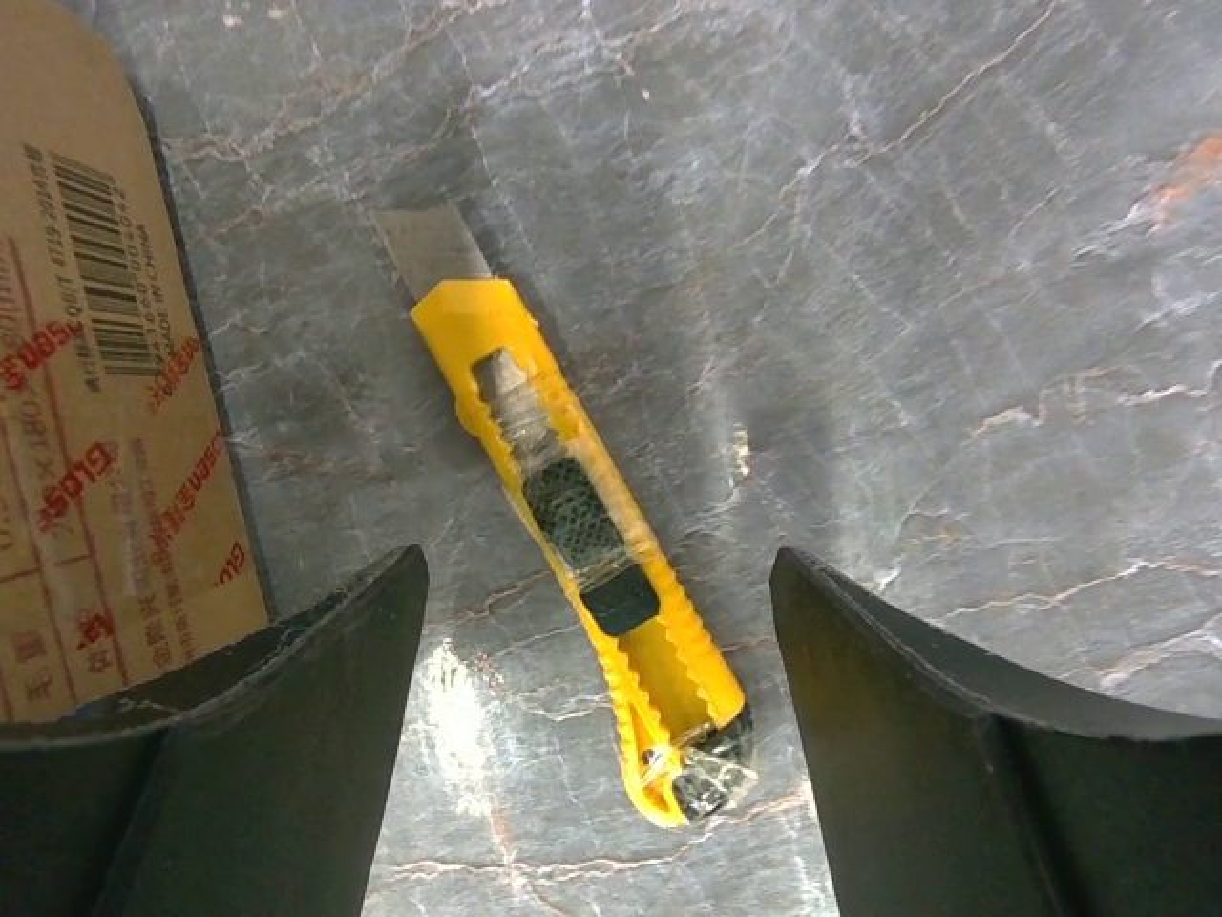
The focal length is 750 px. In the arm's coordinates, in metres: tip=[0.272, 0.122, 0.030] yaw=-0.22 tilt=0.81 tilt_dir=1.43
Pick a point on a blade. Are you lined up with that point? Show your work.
Blade: pixel (430, 243)
Where the gripper would land if lowered vertically: (601, 556)
Error right in the image ≈ -0.038 m
Error up in the image ≈ 0.068 m
Image right, in the arm's axes = (cos(yaw), sin(yaw)) = (cos(-0.22), sin(-0.22)) = (0.976, -0.218)
Image up, in the arm's axes = (-sin(yaw), cos(yaw)) = (0.218, 0.976)
Move = error right × image right + error up × image up = -0.038 × (0.976, -0.218) + 0.068 × (0.218, 0.976) = (-0.022, 0.075) m
Goal = tip + move = (0.272, 0.122) + (-0.022, 0.075) = (0.250, 0.197) m
Length of the move = √((-0.022)² + 0.075²) = 0.078 m
Lined up (within 0.02 m)? 0.078 ≥ 0.02, so no
